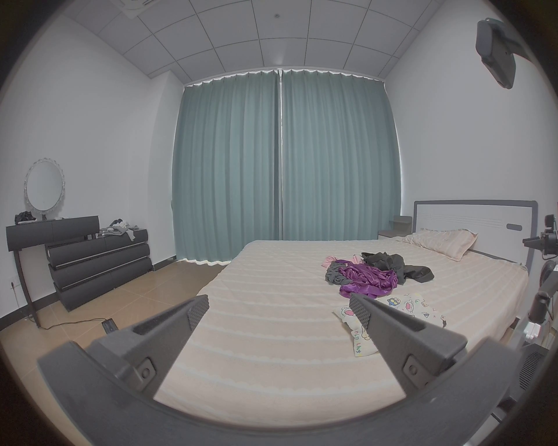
Q: Distance from the point at [217, 332] to the point at [373, 214] in m?
A: 2.15
Q: So which is further, the point at [386, 205] or the point at [320, 321]?
A: point at [386, 205]
Q: Out of the point at [217, 332] and the point at [373, 214], which one is the farther away?
A: point at [373, 214]
